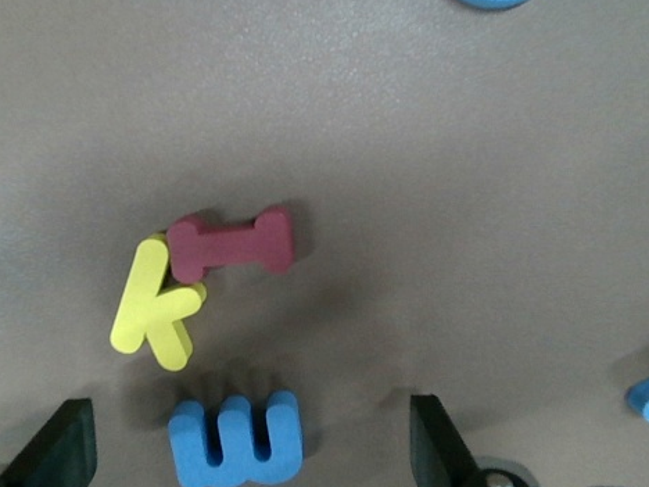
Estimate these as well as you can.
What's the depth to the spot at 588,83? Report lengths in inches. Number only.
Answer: 5.4
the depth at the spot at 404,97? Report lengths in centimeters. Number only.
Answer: 13.8
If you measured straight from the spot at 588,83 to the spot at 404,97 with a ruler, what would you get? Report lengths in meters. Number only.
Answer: 0.047
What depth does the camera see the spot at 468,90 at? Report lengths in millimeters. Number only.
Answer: 138
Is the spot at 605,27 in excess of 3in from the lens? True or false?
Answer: true
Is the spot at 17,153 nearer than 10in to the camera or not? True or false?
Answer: true
